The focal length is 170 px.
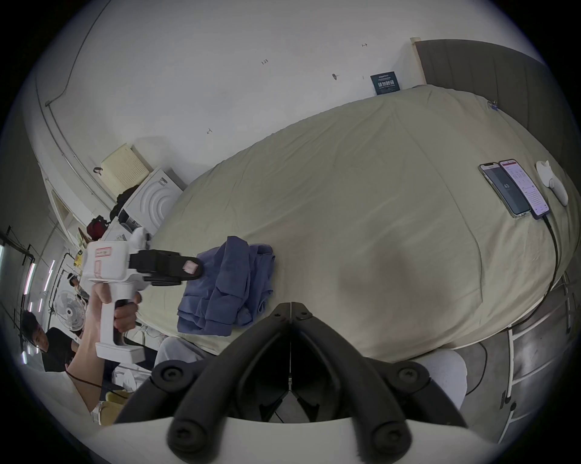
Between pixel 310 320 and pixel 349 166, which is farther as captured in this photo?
pixel 349 166

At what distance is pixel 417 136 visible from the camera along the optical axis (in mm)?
335

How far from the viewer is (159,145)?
1175 mm

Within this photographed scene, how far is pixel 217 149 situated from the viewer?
123.1 cm

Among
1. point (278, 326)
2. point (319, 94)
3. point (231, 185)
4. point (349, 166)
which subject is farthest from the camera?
point (319, 94)

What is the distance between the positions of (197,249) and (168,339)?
301 mm

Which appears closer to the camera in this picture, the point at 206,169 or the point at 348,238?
the point at 348,238

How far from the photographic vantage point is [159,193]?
1.205m

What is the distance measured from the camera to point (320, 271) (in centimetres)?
27.1

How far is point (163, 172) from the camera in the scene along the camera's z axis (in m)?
1.260

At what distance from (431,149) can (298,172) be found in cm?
37.3

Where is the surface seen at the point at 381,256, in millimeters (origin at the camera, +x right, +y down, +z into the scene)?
(136, 37, 232)

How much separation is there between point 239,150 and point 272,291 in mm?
1273

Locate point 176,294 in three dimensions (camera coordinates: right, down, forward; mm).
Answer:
(-356, 197, 437)

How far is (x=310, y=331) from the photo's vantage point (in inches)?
2.87

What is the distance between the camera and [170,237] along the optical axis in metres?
0.742

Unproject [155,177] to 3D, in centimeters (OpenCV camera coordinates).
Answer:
(-120.7, -49.0, 117.6)

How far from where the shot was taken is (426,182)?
0.844 ft

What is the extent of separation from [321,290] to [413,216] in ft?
0.639

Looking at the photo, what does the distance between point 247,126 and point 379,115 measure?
37.05 inches

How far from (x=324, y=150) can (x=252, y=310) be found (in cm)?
48.8

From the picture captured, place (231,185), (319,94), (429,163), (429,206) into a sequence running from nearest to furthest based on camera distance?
(429,206), (429,163), (231,185), (319,94)

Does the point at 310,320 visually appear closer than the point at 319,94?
Yes
